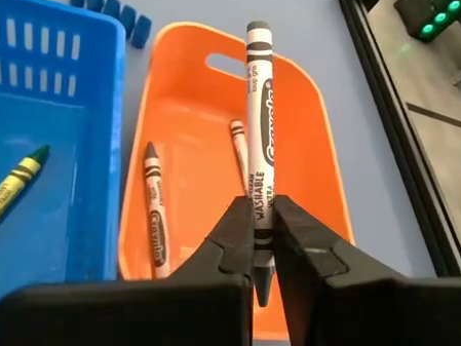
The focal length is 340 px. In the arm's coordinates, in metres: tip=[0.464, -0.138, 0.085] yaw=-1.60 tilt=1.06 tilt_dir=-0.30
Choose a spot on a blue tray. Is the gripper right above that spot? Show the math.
Blue tray: at (12, 56)
Spot straight below the gripper: (178, 284)
Gap right in the picture ≈ -0.105 m
Gap up in the picture ≈ 0.088 m
Picture right, in the arm's axes = (cos(yaw), sin(yaw)) = (cos(-1.60), sin(-1.60)) = (-0.029, -1.000)
Picture up, in the arm's axes = (-sin(yaw), cos(yaw)) = (1.000, -0.029)
Move = gap right * picture right + gap up * picture up = -0.105 * (-0.029, -1.000) + 0.088 * (1.000, -0.029) = (0.091, 0.102) m
New position = tip + move = (0.464, -0.138) + (0.091, 0.102) = (0.555, -0.036) m
Length of the move = sqrt(0.091^2 + 0.102^2) = 0.137 m
Lined up (within 0.02 m)? 0.137 >= 0.02, so no
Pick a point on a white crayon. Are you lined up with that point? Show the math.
White crayon: at (158, 231)
Spot straight below the gripper: (178, 284)
Gap right in the picture ≈ -0.016 m
Gap up in the picture ≈ 0.023 m
Picture right, in the arm's axes = (cos(yaw), sin(yaw)) = (cos(-1.60), sin(-1.60)) = (-0.029, -1.000)
Picture up, in the arm's axes = (-sin(yaw), cos(yaw)) = (1.000, -0.029)
Move = gap right * picture right + gap up * picture up = -0.016 * (-0.029, -1.000) + 0.023 * (1.000, -0.029) = (0.023, 0.015) m
New position = tip + move = (0.464, -0.138) + (0.023, 0.015) = (0.487, -0.123) m
Length of the move = sqrt(0.023^2 + 0.015^2) = 0.027 m
Lined up (within 0.02 m)? 0.027 >= 0.02, so no
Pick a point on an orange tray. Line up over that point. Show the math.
Orange tray: at (194, 94)
Spot straight below the gripper: (178, 284)
Gap right in the picture ≈ -0.006 m, after correcting for the viewing angle (in raw pixels, the point is right of the landing spot)
Gap up in the picture ≈ 0.118 m
Picture right, in the arm's axes = (cos(yaw), sin(yaw)) = (cos(-1.60), sin(-1.60)) = (-0.029, -1.000)
Picture up, in the arm's axes = (-sin(yaw), cos(yaw)) = (1.000, -0.029)
Move = gap right * picture right + gap up * picture up = -0.006 * (-0.029, -1.000) + 0.118 * (1.000, -0.029) = (0.118, 0.003) m
New position = tip + move = (0.464, -0.138) + (0.118, 0.003) = (0.582, -0.135) m
Length of the move = sqrt(0.118^2 + 0.003^2) = 0.118 m
Lined up to begin with (within 0.02 m)? 0.118 >= 0.02, so no
